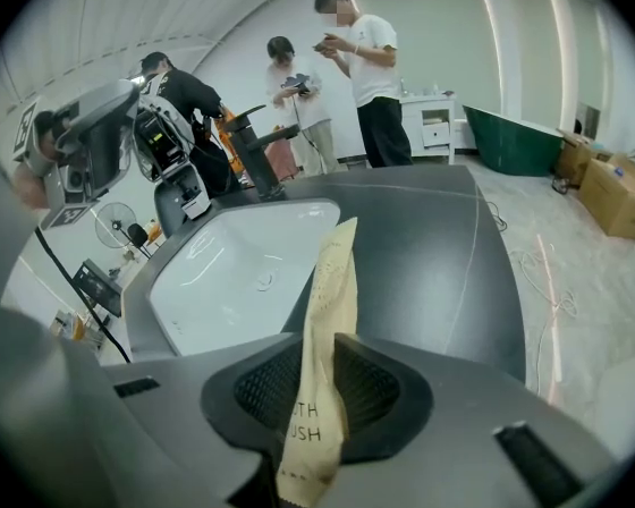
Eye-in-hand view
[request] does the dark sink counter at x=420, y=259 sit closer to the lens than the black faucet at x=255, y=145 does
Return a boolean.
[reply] true
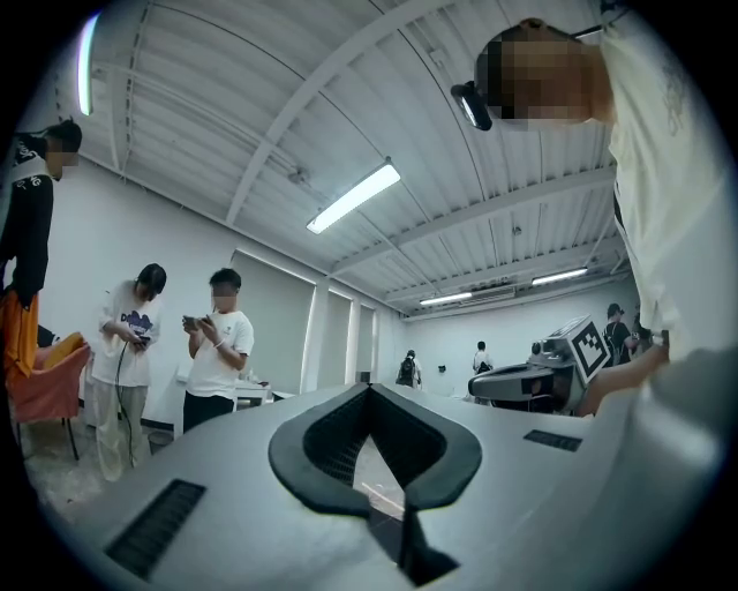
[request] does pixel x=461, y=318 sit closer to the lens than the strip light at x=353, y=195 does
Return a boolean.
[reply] false
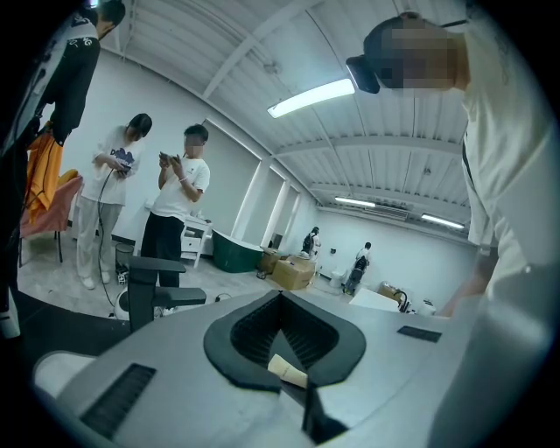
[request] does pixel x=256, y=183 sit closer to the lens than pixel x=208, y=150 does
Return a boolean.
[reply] false
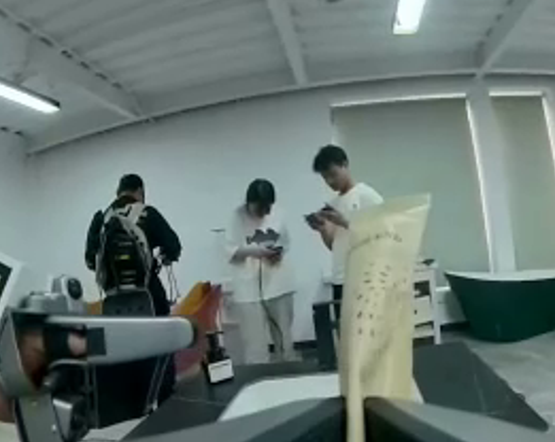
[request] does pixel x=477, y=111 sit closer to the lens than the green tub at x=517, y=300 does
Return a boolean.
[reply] false
